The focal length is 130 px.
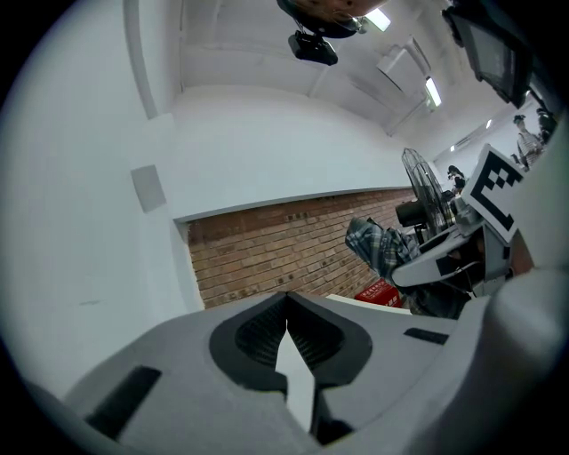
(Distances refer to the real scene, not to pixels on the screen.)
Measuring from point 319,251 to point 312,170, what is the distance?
0.669 metres

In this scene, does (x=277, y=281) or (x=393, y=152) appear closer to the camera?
(x=277, y=281)

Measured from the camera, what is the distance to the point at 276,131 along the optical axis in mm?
1076

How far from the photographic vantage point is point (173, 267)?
1.714 feet

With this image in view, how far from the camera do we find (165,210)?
1.893ft

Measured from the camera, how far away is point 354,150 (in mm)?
1436

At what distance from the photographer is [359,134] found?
1.707 m

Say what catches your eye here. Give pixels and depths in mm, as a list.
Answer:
- umbrella (378, 250): 167 mm

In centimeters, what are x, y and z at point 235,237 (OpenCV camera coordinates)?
(-33.3, 6.9, 86.4)

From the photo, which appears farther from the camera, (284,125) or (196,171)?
(284,125)

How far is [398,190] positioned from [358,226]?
2.602m

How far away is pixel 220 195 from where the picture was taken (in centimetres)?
75.2

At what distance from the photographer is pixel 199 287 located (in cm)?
70.1

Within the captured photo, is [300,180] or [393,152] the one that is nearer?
[300,180]

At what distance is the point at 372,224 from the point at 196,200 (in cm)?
83.8

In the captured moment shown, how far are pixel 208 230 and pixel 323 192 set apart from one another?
2.911 ft

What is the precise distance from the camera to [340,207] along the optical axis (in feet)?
4.096

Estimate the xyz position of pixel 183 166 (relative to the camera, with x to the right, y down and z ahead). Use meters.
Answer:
(-0.664, -0.400, 0.711)
